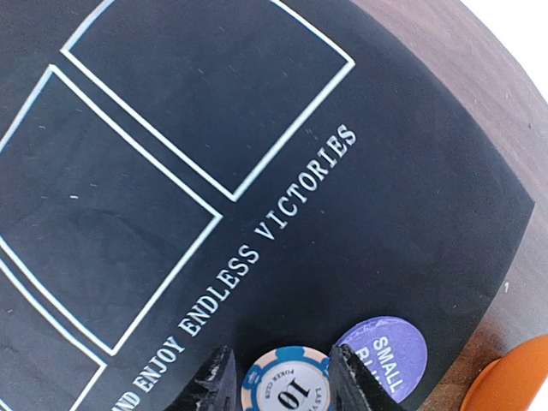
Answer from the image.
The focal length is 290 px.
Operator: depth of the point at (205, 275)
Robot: ~9.9 cm
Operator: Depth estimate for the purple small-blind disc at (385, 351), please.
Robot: ~10.4 cm
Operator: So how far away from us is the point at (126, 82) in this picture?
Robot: ~9.2 cm
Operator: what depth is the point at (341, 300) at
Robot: ~10.7 cm
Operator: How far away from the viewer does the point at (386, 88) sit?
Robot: ~11.0 cm
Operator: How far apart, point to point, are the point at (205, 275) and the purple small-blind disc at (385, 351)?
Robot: ~7.9 cm
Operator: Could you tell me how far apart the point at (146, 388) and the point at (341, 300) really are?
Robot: ~8.6 cm
